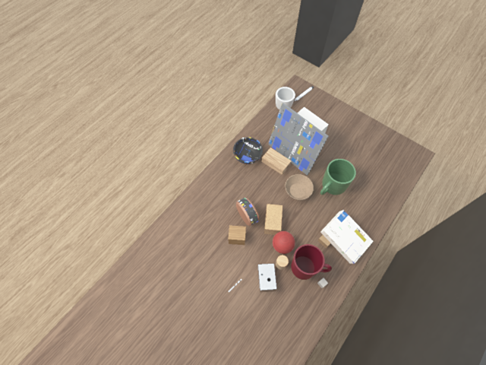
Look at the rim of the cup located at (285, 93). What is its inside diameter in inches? about 2.3 inches
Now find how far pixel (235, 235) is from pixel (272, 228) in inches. about 4.5 inches
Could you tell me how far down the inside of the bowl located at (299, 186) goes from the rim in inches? about 1.1 inches
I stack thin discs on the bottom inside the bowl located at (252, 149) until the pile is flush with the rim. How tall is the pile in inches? about 1.3 inches
